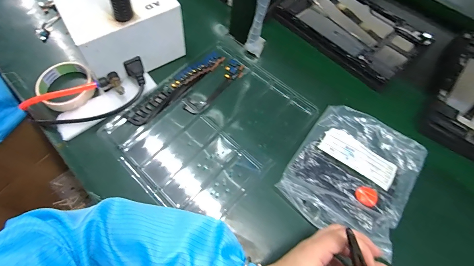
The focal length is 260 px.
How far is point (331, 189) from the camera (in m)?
0.34
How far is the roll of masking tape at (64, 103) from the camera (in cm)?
42.1
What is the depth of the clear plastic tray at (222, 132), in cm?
39.8
